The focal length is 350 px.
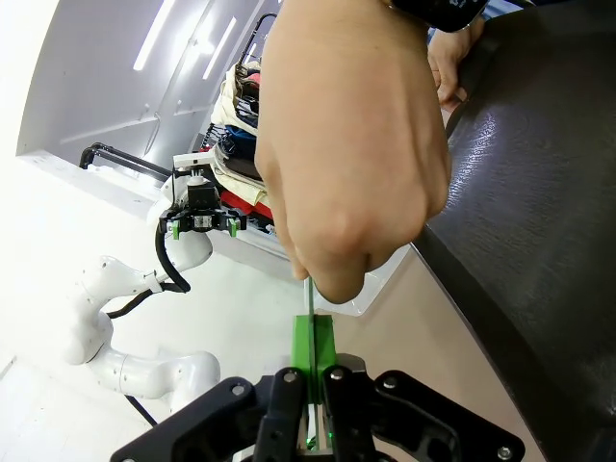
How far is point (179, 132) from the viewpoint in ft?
16.035

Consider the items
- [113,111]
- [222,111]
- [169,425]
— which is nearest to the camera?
[169,425]

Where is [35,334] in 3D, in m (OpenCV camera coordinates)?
(-2.143, 0.745, 2.035)

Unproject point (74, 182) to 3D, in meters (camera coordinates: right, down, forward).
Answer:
(-1.339, -0.325, 1.649)

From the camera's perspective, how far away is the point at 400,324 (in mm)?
482

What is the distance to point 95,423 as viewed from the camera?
224.5 centimetres

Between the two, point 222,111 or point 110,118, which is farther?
point 110,118

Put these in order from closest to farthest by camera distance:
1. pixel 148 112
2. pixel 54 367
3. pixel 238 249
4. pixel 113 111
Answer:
pixel 238 249 < pixel 54 367 < pixel 113 111 < pixel 148 112

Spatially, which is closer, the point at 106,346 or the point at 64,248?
the point at 106,346

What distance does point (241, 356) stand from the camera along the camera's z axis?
203.4 cm

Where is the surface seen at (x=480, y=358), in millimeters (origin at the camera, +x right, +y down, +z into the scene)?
(176, 122, 312)

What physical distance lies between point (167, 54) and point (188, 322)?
279.9 cm

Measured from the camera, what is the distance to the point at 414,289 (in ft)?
1.603

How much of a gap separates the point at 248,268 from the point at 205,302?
1.123 ft

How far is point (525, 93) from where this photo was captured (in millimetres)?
250

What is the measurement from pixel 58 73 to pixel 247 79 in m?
1.259

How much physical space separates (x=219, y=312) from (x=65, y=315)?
124.4 cm

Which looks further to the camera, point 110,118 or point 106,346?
point 110,118

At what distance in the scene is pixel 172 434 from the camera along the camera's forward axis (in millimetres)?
76

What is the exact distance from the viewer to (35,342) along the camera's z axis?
206.6 cm

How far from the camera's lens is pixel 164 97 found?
3.661m

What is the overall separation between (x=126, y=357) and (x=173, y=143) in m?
4.730

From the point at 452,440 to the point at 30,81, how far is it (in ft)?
7.363
